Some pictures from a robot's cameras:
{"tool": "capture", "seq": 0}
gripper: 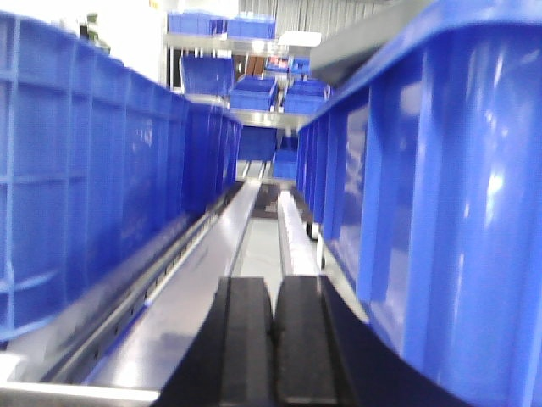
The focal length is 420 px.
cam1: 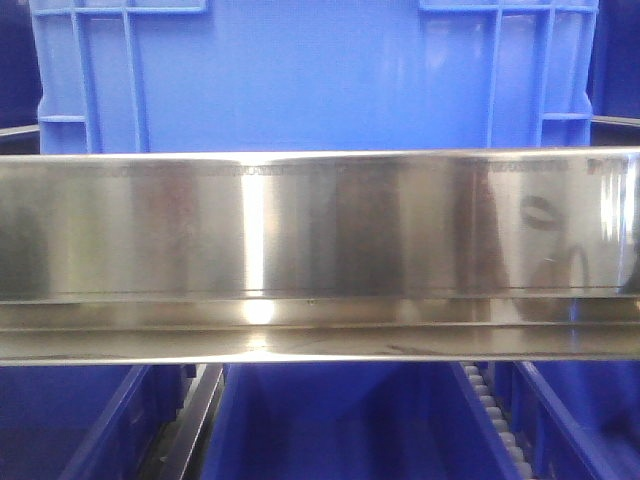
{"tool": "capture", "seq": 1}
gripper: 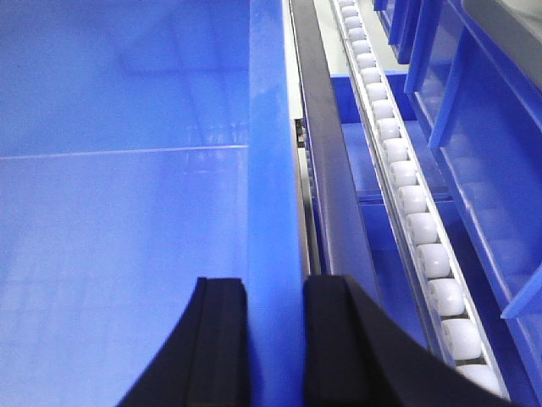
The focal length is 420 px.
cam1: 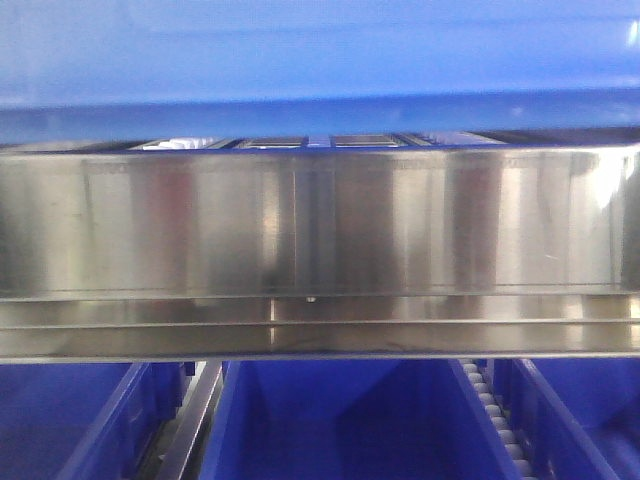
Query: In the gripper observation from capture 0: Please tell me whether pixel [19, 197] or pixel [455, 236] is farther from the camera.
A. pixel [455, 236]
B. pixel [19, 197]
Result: B. pixel [19, 197]
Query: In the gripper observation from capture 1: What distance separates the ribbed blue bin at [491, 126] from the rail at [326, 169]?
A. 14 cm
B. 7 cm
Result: A. 14 cm
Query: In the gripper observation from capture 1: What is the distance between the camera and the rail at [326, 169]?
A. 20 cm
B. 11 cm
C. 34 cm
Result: C. 34 cm
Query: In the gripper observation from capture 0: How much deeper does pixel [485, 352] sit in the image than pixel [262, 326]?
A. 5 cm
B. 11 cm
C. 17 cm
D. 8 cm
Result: D. 8 cm
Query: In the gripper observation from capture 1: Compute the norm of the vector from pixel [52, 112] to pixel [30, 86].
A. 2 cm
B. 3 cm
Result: B. 3 cm
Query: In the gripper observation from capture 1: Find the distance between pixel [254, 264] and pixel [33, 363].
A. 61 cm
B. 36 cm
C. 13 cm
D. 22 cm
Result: D. 22 cm
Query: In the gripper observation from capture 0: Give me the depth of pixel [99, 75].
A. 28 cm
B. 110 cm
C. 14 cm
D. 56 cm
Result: A. 28 cm
